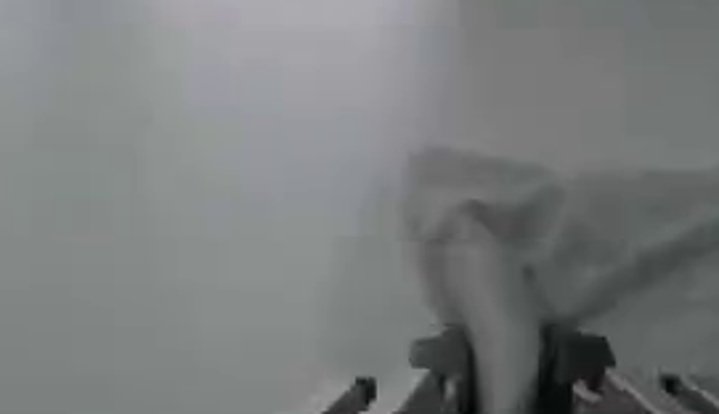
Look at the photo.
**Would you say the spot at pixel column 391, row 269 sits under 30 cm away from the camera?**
Yes

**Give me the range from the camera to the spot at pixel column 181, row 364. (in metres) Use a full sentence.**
The spot at pixel column 181, row 364 lies at roughly 0.211 m from the camera.

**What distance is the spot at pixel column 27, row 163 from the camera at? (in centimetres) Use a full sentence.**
The spot at pixel column 27, row 163 lies at roughly 28.3 cm from the camera.

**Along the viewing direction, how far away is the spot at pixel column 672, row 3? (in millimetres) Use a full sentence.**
The spot at pixel column 672, row 3 appears at a camera distance of 502 mm.

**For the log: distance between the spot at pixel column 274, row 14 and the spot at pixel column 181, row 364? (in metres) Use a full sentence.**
The segment joining the spot at pixel column 274, row 14 and the spot at pixel column 181, row 364 has a length of 0.245 m.

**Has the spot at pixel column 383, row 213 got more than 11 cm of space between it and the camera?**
Yes

